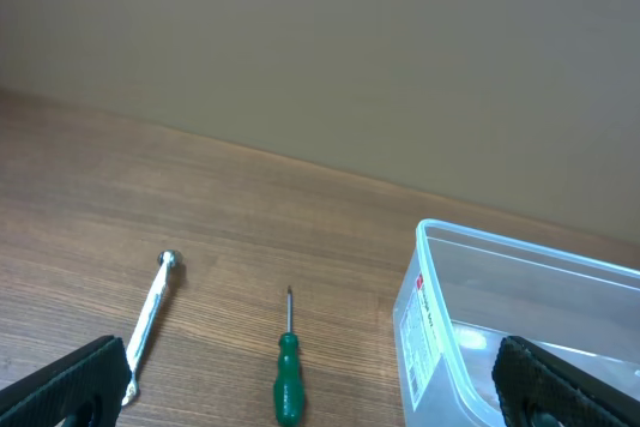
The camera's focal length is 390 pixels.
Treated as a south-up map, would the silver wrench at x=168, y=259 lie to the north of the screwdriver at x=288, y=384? no
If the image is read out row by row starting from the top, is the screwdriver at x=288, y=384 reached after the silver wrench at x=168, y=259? yes
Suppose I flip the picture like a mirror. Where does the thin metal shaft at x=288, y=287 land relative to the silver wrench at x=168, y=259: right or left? left
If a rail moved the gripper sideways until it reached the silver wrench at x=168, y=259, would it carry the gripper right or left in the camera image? left
